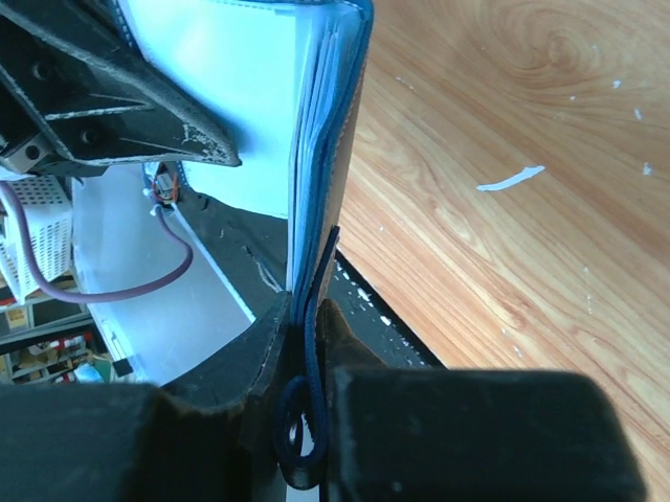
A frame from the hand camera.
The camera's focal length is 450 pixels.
**Question:** For this image, determine the depth of pixel 648,117. Report lengths in cm. Reply in plain English.
**Answer:** The depth is 16.9 centimeters.

**Question:** For this image, determine the depth of pixel 203,149. Report lengths in cm. Reply in plain English.
**Answer:** The depth is 16.8 centimeters.

**Question:** For this image, determine the depth of pixel 240,189. Report lengths in cm. Reply in plain English.
**Answer:** The depth is 18.7 centimeters.

**Question:** For this image, determine the depth of pixel 542,229. Report lengths in cm. Reply in plain English.
**Answer:** The depth is 20.7 centimeters.

